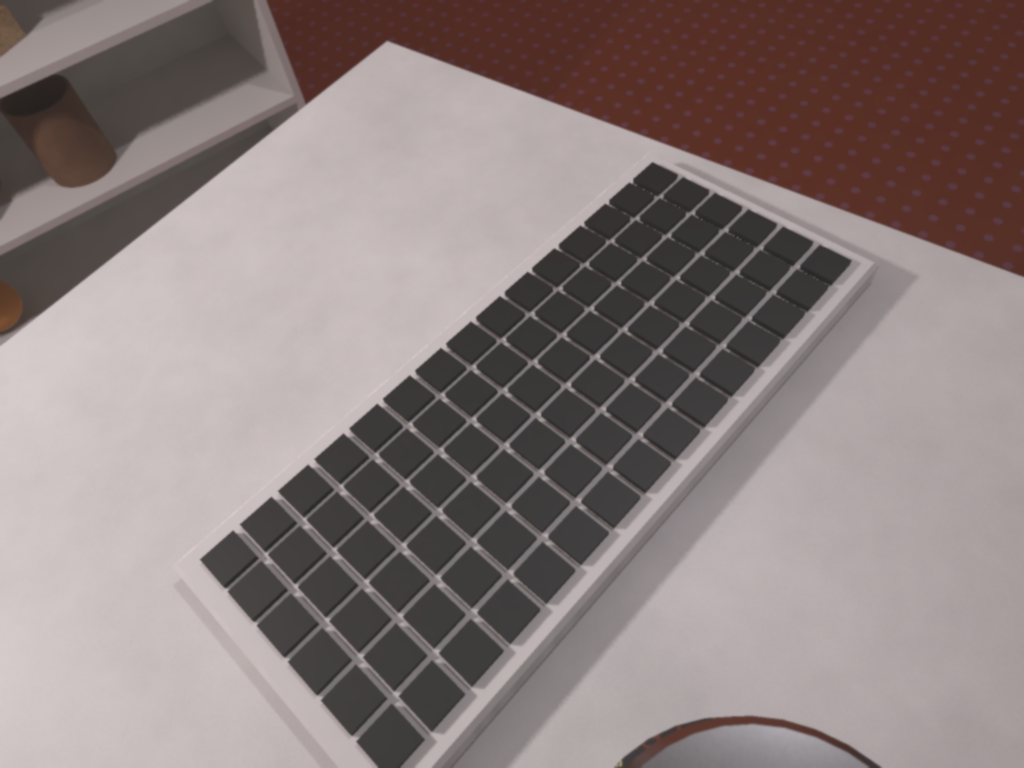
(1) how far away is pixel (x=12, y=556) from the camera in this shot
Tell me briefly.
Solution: From the lens, pixel (x=12, y=556) is about 32.0 centimetres away.
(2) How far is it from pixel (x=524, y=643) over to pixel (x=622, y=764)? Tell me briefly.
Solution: The Euclidean distance from pixel (x=524, y=643) to pixel (x=622, y=764) measures 10.3 centimetres.
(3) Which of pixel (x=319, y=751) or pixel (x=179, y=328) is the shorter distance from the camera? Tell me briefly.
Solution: Weighing pixel (x=319, y=751) against pixel (x=179, y=328) for camera distance, the nearer is pixel (x=319, y=751).
